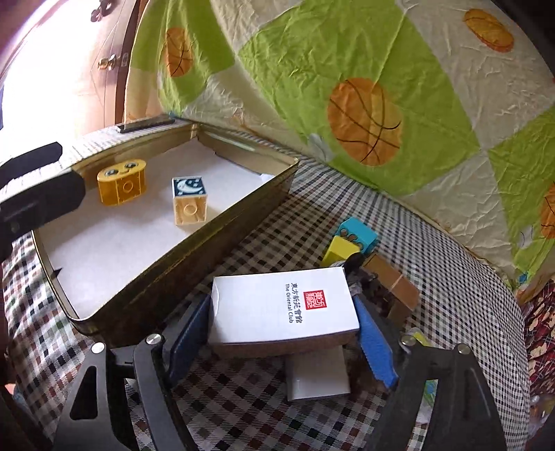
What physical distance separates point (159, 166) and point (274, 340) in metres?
0.270

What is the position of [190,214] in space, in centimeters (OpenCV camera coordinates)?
(-8.3, -2.3, 18.5)

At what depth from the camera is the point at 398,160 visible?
1.087 feet

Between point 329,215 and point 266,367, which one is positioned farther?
point 329,215

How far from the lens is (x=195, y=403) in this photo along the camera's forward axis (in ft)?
0.291

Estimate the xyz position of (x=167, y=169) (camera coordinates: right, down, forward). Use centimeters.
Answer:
(-15.3, -9.5, 25.0)

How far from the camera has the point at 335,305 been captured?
10.2 centimetres

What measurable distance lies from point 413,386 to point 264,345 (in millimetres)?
68

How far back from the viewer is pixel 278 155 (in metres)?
0.268

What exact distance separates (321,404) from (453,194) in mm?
422

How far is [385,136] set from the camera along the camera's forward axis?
0.319m

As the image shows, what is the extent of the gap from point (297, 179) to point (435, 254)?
27.2 cm

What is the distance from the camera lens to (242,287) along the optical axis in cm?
11.1

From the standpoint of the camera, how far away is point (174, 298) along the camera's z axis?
12.7cm

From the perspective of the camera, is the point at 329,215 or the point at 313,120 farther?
the point at 313,120

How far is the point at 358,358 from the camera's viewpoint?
0.453ft

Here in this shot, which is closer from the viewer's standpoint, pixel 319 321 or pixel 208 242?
pixel 319 321
